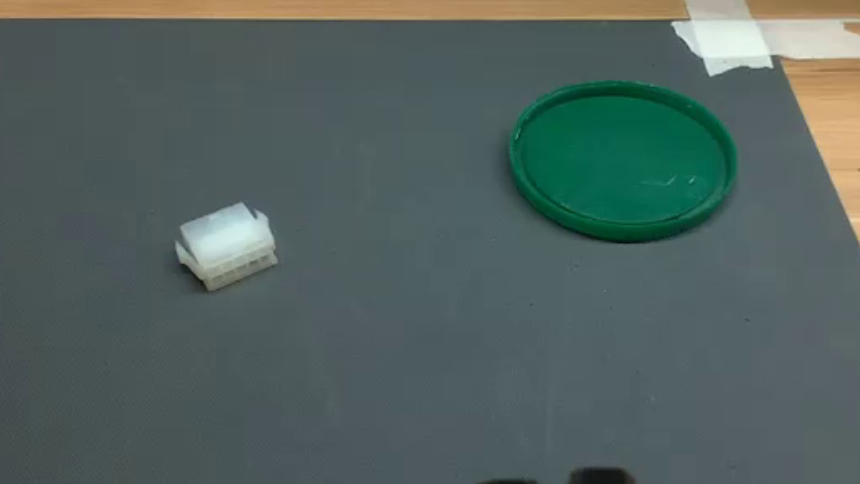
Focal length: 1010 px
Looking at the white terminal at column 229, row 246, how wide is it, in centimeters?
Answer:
2.9 centimeters
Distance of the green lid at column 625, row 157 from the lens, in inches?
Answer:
15.4 inches
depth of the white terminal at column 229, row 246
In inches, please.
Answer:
13.2 inches
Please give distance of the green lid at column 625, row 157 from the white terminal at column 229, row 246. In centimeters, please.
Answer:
15.1 centimeters
